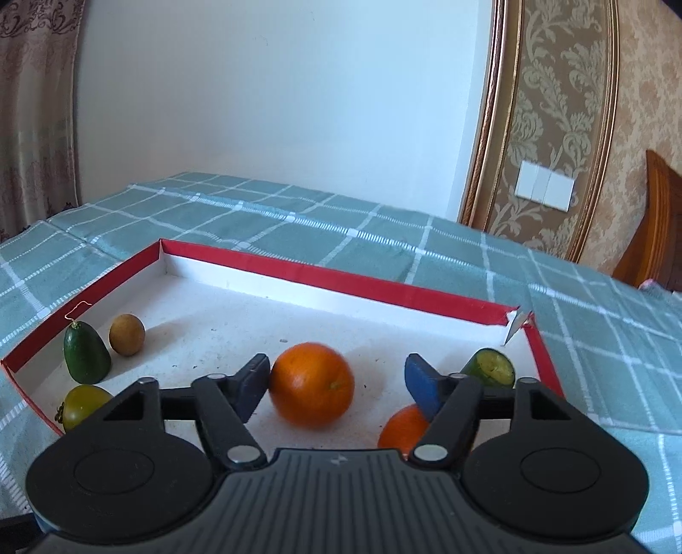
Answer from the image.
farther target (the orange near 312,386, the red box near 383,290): red box
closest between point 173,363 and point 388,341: point 173,363
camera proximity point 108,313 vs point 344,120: point 108,313
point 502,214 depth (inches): 27
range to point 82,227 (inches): 13
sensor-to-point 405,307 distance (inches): 9
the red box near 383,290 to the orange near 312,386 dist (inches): 5
